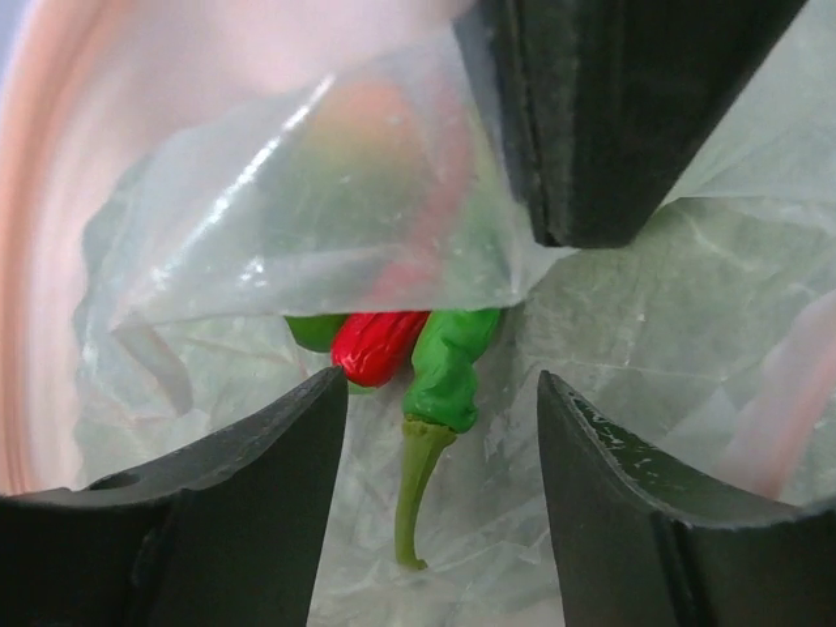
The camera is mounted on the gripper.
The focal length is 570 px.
The straight-line distance between the gripper tips and the long green pod at <456, 336> is 1.4 inches.
